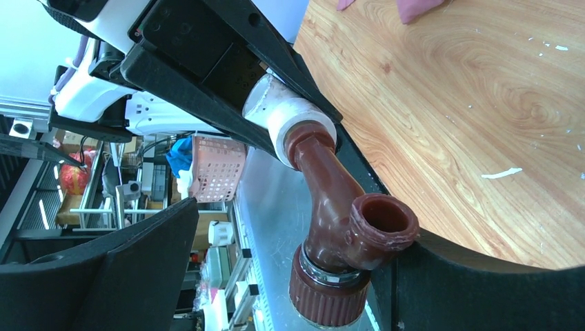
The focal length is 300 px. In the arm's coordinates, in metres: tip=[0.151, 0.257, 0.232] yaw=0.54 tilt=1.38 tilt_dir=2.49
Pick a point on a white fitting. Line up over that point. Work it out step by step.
White fitting: at (276, 108)
Where the gripper would land: (518, 220)
Gap right in the image: about -0.014 m
Gap up in the image: about 0.060 m
Image right, in the arm's axes = (cos(yaw), sin(yaw)) = (cos(0.54), sin(0.54)) = (0.858, 0.514)
Image up, in the arm's axes = (-sin(yaw), cos(yaw)) = (-0.514, 0.858)
Move = gap right * image right + gap up * image up = -0.014 * (0.858, 0.514) + 0.060 * (-0.514, 0.858) = (-0.043, 0.044) m
New position = tip + move = (0.151, 0.257) + (-0.043, 0.044) = (0.108, 0.301) m
Distance to move = sqrt((-0.043)^2 + 0.044^2) = 0.062 m
Lined up to begin with (within 0.02 m)? 0.062 >= 0.02, so no
